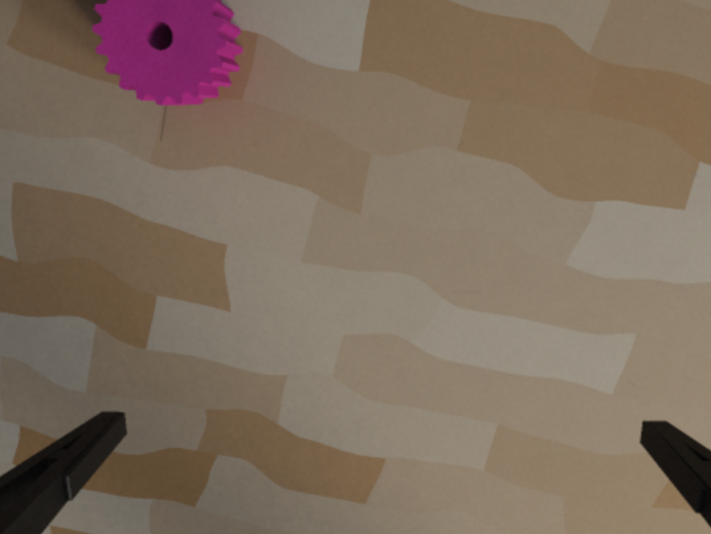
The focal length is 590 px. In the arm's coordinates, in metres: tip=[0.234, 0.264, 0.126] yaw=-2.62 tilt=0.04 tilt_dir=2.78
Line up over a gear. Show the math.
Gear: pixel (148, 33)
Going straight down, the gripper lands at: (377, 295)
Gap right in the picture ~ -0.066 m
Gap up in the picture ~ 0.084 m
Picture right, in the arm's axes = (cos(yaw), sin(yaw)) = (cos(-2.62), sin(-2.62)) = (-0.867, -0.498)
Picture up, in the arm's axes = (-sin(yaw), cos(yaw)) = (0.498, -0.867)
Move = gap right * picture right + gap up * picture up = -0.066 * (-0.867, -0.498) + 0.084 * (0.498, -0.867) = (0.099, -0.040) m
Goal = tip + move = (0.234, 0.264) + (0.099, -0.040) = (0.333, 0.224) m
Distance to move = sqrt(0.099**2 + (-0.040)**2) = 0.107 m
Already lined up (within 0.02 m)? 0.107 >= 0.02, so no
